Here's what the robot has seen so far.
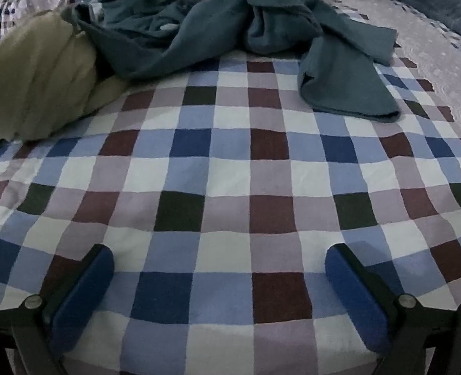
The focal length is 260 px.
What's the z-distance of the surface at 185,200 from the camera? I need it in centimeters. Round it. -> approximately 14 cm
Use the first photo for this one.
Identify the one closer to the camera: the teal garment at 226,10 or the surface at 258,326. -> the surface at 258,326
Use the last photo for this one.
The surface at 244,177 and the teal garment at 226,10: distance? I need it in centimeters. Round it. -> approximately 17 cm
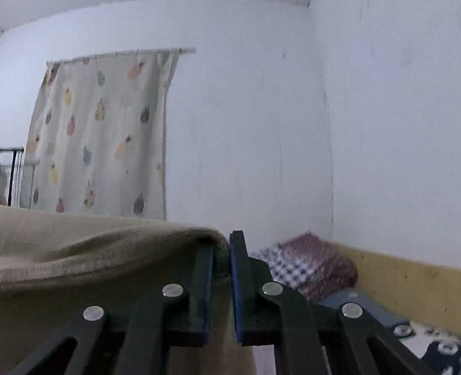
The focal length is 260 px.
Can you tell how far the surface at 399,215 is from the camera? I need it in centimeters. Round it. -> approximately 96 cm
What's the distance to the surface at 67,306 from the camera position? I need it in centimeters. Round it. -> approximately 10 cm
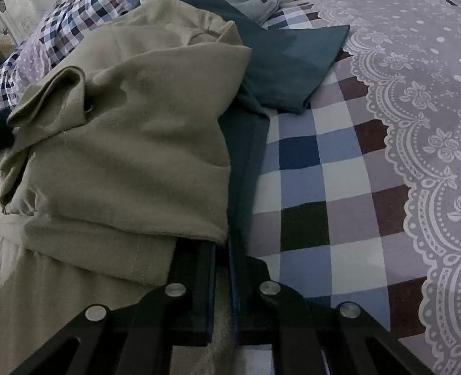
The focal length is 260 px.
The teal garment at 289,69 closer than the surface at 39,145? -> no
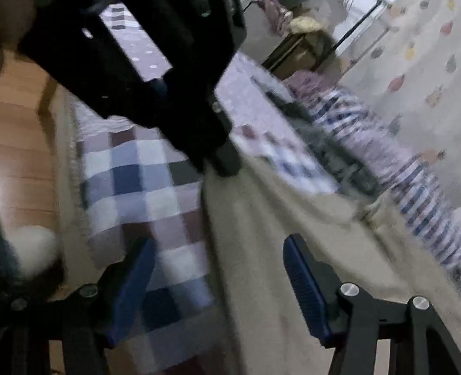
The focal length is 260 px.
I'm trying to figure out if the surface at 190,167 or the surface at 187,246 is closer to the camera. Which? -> the surface at 187,246
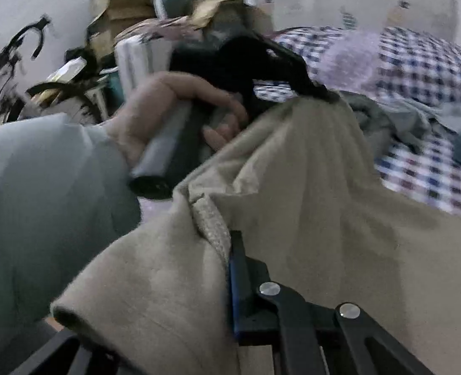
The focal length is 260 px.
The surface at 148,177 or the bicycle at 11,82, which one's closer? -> the surface at 148,177
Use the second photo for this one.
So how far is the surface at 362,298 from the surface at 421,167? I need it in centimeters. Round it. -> approximately 62 cm
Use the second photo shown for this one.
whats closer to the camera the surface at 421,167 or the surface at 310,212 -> the surface at 421,167
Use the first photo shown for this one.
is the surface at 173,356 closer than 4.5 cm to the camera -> no
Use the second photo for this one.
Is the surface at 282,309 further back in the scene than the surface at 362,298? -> no
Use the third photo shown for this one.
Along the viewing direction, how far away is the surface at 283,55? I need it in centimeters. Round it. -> approximately 20 cm
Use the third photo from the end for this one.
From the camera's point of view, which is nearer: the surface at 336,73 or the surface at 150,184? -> the surface at 150,184
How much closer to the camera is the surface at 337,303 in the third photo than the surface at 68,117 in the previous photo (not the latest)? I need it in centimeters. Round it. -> 11 cm
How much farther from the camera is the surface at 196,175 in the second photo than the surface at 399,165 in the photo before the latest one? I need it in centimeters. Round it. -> 79 cm
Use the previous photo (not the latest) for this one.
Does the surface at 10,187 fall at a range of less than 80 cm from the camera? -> yes
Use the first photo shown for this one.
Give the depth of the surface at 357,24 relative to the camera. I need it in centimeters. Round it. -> approximately 29 cm
